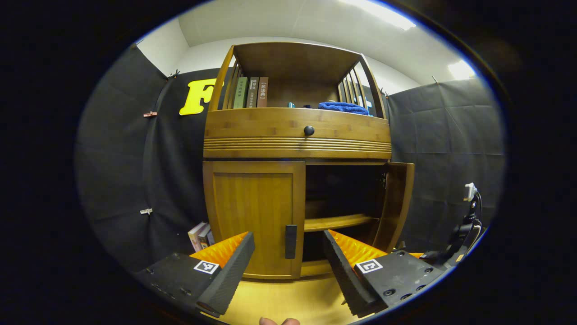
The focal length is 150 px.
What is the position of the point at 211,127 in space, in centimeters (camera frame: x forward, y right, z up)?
(35.0, -21.2, 11.7)

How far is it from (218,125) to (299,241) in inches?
17.94

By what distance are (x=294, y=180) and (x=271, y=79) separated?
2.434 feet

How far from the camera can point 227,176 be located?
14.22 inches

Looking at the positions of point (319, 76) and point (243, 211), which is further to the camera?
point (319, 76)

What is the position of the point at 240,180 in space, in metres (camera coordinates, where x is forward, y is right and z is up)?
(0.365, -0.125, -0.047)

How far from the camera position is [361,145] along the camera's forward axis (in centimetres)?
37.0

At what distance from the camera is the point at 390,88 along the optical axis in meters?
1.013

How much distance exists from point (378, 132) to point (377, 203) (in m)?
0.270

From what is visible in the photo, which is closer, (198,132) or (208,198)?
(208,198)

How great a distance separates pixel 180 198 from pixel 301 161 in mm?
833

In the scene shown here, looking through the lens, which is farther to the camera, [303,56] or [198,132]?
[198,132]

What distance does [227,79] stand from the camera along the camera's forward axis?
760 mm

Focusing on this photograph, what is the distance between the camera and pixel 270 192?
0.374 meters

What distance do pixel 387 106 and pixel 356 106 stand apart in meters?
0.970

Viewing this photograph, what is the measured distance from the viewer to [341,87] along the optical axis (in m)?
0.740

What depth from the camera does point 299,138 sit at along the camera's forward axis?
366 mm

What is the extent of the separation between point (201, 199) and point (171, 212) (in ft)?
0.981

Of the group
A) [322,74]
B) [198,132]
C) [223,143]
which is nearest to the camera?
[223,143]

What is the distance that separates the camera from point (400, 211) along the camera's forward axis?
301 mm

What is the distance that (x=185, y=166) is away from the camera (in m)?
0.714

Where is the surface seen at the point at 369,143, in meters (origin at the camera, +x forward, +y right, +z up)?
(0.370, 0.242, 0.072)

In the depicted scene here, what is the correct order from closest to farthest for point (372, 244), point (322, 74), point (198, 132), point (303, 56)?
point (372, 244), point (303, 56), point (322, 74), point (198, 132)
